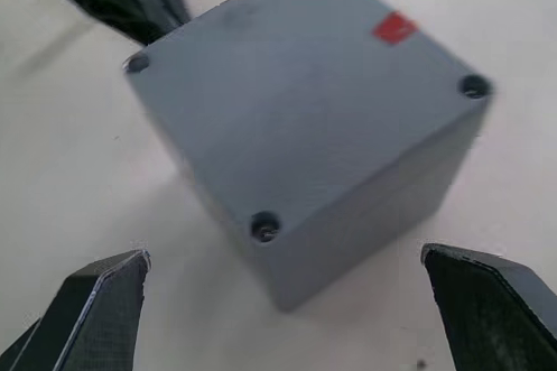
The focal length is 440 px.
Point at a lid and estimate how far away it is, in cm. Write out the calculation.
Location: (290, 104)
Edges: (186, 158), (405, 20)
Size in the image = sqrt((405 - 186)**2 + (158 - 20)**2) = 259 px
Physical size ~ 7.3 cm
Distance from the camera = focal length * physical size / size in the image = 440 * 7.3 / 259 = 12.4 cm
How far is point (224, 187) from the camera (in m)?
0.11
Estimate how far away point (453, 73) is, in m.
0.11
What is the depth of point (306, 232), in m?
0.11
